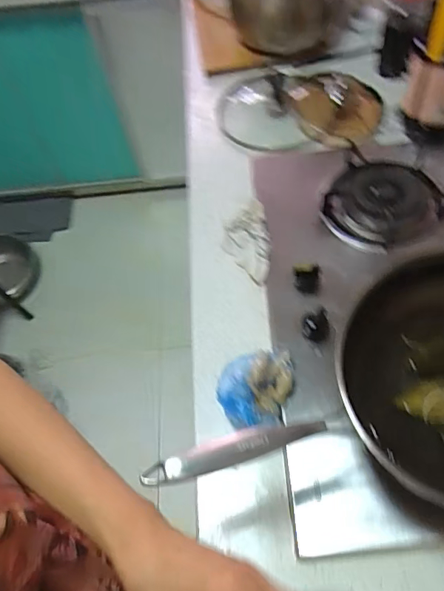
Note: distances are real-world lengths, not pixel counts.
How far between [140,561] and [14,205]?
6.360 ft

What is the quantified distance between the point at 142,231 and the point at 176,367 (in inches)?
26.59

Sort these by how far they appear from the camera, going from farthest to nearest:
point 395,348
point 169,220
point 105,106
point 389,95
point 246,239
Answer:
point 169,220, point 105,106, point 389,95, point 246,239, point 395,348

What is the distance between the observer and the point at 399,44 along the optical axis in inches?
39.68

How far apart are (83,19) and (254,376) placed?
1.381 m

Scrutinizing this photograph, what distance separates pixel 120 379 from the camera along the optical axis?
1.580 m

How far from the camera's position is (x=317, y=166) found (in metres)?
0.893

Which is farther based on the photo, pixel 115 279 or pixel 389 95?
pixel 115 279

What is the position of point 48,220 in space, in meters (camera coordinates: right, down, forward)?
(-0.689, -0.275, 1.964)

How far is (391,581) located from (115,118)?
5.800ft

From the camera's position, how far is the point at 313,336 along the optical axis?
2.093 feet

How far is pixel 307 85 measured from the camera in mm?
1009

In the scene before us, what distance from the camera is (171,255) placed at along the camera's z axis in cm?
192.8

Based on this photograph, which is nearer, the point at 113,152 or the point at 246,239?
the point at 246,239

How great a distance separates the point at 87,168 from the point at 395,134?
1.398 m

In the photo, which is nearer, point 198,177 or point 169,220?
point 198,177

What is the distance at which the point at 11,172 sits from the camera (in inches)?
78.97

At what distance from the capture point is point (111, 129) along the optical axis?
1864 mm

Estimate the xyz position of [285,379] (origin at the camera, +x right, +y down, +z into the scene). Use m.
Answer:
(0.087, 0.117, 0.585)

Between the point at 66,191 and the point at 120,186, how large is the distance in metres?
0.217

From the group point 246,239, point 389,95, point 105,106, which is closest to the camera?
point 246,239

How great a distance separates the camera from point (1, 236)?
6.172 ft

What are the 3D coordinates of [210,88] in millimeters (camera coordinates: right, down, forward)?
(-17, -455, 1121)
